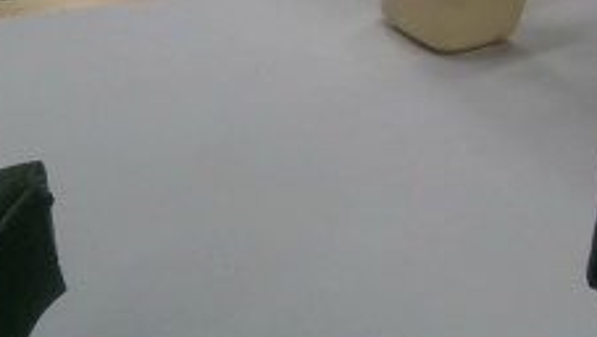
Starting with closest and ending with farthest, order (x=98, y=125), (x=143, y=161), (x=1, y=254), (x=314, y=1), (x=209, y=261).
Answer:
(x=1, y=254) < (x=209, y=261) < (x=143, y=161) < (x=98, y=125) < (x=314, y=1)

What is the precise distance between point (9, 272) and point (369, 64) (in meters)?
0.33

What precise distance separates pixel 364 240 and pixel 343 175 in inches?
1.77

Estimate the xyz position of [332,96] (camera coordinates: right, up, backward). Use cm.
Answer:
(2.0, 4.3, -34.2)

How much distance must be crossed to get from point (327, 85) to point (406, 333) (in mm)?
179

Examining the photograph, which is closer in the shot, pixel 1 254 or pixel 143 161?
pixel 1 254

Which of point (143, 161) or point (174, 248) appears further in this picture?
point (143, 161)

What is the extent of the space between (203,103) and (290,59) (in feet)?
0.27

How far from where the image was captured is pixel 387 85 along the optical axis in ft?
1.18

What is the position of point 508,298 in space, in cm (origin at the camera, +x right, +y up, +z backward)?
(8.2, -5.1, -23.1)

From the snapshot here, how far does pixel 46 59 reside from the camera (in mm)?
349

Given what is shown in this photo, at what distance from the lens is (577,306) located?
9.10 inches

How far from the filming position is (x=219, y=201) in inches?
10.23

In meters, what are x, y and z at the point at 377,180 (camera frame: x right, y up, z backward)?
(0.038, -0.005, -0.282)

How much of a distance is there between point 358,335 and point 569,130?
0.20 meters

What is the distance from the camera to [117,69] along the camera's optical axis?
34.5 cm

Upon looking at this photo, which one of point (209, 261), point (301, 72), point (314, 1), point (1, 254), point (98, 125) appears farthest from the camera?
point (314, 1)

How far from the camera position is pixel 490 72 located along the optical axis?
384 mm

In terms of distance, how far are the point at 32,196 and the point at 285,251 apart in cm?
16.4

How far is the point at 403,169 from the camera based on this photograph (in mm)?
291

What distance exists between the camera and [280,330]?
0.21 m

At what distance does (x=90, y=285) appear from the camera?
0.22 metres

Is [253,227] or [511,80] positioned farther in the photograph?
[511,80]
